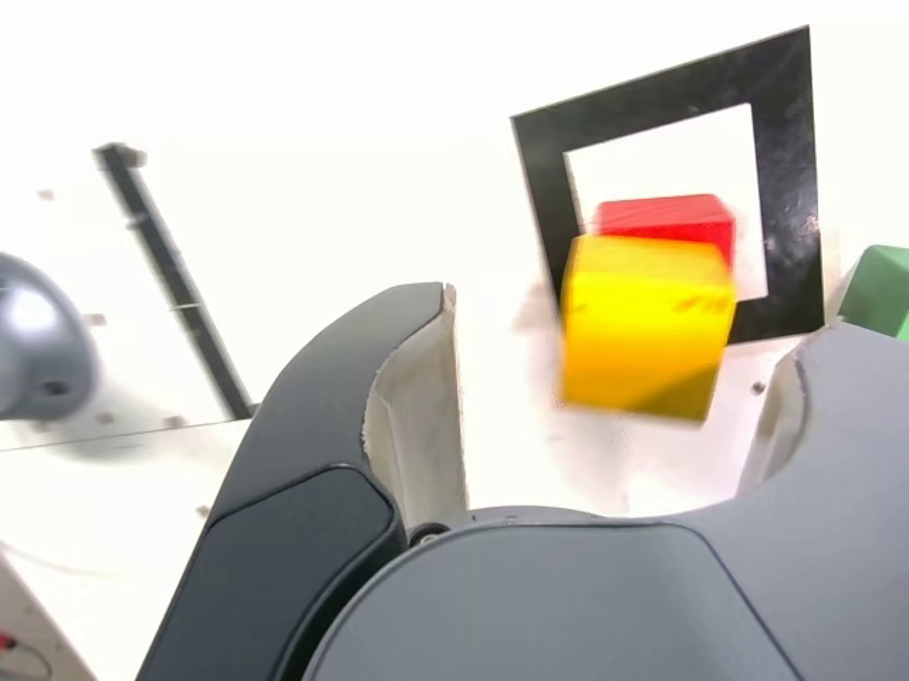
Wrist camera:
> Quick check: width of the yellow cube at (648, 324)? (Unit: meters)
0.040 meters
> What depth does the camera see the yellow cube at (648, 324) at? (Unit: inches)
5.6 inches
